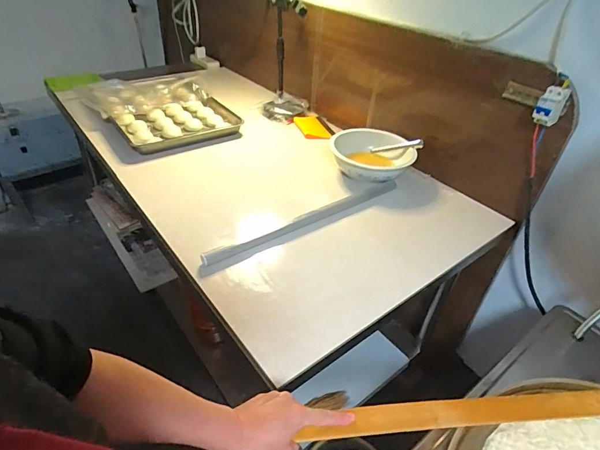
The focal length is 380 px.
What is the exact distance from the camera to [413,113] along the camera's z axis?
51.78 inches

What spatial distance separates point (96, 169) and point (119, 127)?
94.9 cm

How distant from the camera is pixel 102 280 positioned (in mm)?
2053

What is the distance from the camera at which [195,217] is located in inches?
54.34

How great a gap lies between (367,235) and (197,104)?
3.296 ft

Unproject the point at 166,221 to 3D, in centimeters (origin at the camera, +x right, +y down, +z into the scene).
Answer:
(-46.3, -1.3, 132.2)

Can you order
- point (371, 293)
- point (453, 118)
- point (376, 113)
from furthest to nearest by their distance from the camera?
point (376, 113) > point (453, 118) > point (371, 293)

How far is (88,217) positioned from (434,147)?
2153 millimetres

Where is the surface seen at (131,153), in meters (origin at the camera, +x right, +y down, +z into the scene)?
(-0.571, -0.242, 1.284)

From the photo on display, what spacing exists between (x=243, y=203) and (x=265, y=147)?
0.239 meters

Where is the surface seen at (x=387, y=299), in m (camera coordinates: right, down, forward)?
(0.182, 0.154, 0.785)

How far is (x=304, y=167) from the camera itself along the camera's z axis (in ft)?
4.655

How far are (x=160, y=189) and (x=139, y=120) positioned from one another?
0.340 meters

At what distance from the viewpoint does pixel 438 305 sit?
4.272 ft

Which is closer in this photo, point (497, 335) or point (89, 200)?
point (497, 335)

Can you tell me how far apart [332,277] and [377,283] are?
9.8cm

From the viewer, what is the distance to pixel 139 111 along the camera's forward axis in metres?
1.463

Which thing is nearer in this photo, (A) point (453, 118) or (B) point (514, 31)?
(B) point (514, 31)

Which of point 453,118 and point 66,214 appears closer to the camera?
point 453,118

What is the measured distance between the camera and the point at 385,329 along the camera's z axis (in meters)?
1.558

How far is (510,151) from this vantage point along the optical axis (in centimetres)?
104.9

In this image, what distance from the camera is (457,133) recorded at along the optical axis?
119.5cm

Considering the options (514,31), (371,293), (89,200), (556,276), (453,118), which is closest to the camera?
(371,293)
